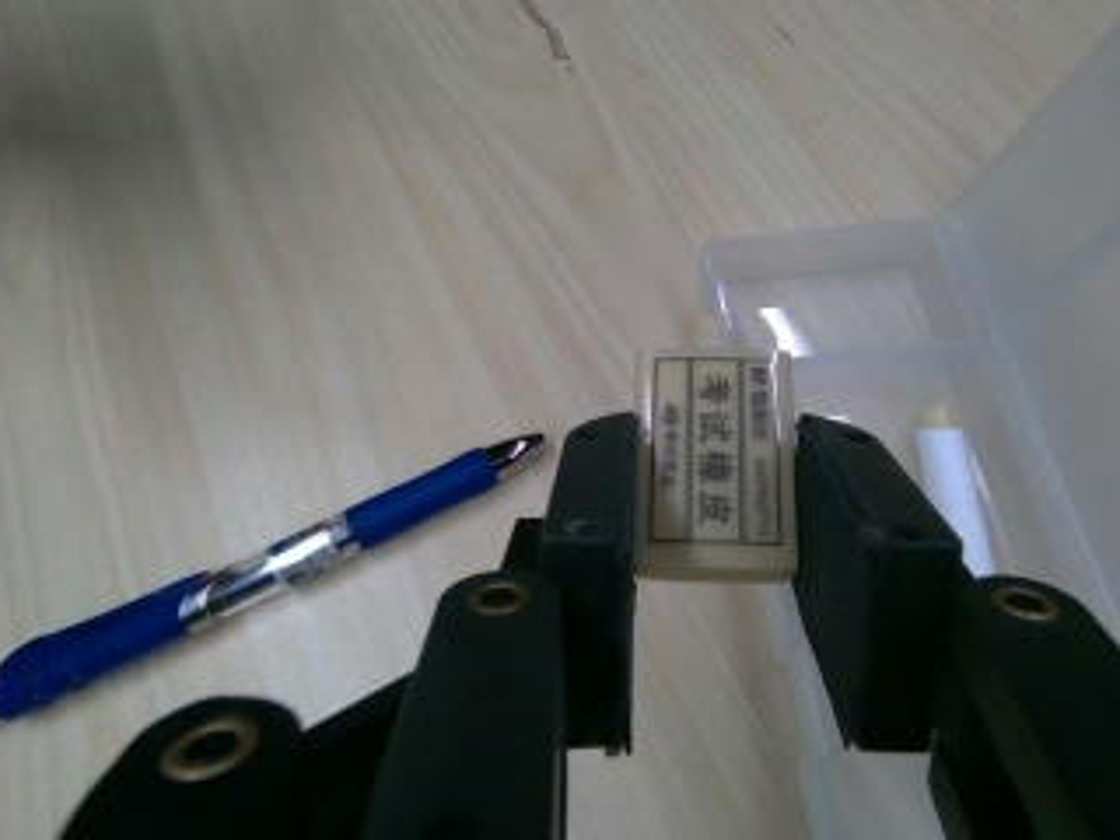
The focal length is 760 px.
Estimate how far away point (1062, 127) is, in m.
0.184
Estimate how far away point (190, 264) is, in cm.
24.0
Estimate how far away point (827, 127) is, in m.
0.268
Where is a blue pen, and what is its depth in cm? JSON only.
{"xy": [64, 656], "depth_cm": 17.7}
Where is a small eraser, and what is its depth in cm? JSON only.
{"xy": [715, 512], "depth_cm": 8.8}
